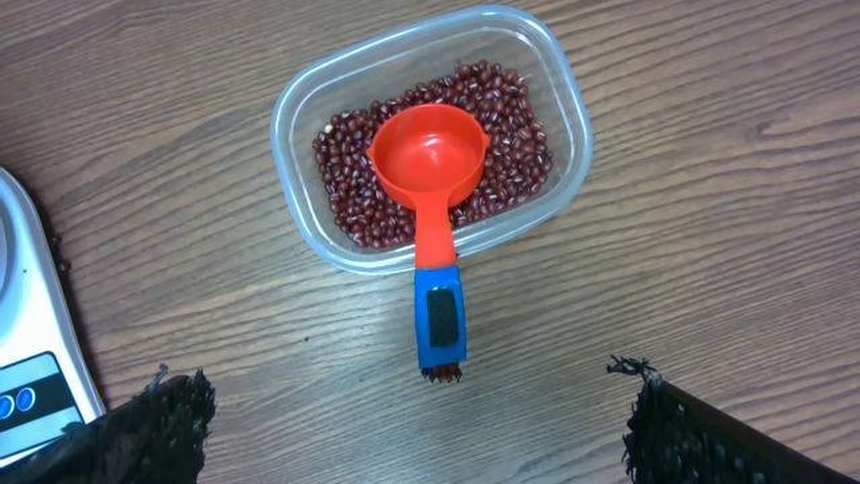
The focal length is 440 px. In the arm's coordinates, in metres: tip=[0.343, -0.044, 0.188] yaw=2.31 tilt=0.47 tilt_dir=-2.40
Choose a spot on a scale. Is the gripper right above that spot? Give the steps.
Scale: pixel (32, 370)
Where the gripper would land: (427, 326)
Gap right in the picture ≈ -0.250 m
Gap up in the picture ≈ -0.041 m
Picture right, in the arm's axes = (cos(yaw), sin(yaw)) = (cos(2.31), sin(2.31)) = (-0.674, 0.739)
Picture up, in the arm's axes = (-sin(yaw), cos(yaw)) = (-0.739, -0.674)
Move = gap right × picture right + gap up × picture up = -0.250 × (-0.674, 0.739) + (-0.041) × (-0.739, -0.674) = (0.199, -0.157) m
Target = tip + move = (0.343, -0.044) + (0.199, -0.157) = (0.542, -0.201) m
Length of the move = √(0.199² + (-0.157)²) = 0.253 m
Lined up (within 0.02 m)? 0.253 ≥ 0.02, so no
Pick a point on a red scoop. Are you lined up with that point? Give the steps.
Red scoop: pixel (430, 153)
Where the gripper would land: (427, 326)
Gap right in the picture ≈ 0.001 m
Gap up in the picture ≈ 0.093 m
Picture right, in the arm's axes = (cos(yaw), sin(yaw)) = (cos(2.31), sin(2.31)) = (-0.674, 0.739)
Picture up, in the arm's axes = (-sin(yaw), cos(yaw)) = (-0.739, -0.674)
Move = gap right × picture right + gap up × picture up = 0.001 × (-0.674, 0.739) + 0.093 × (-0.739, -0.674) = (-0.069, -0.062) m
Target = tip + move = (0.343, -0.044) + (-0.069, -0.062) = (0.274, -0.106) m
Length of the move = √((-0.069)² + (-0.062)²) = 0.093 m
Lined up (within 0.02 m)? 0.093 ≥ 0.02, so no
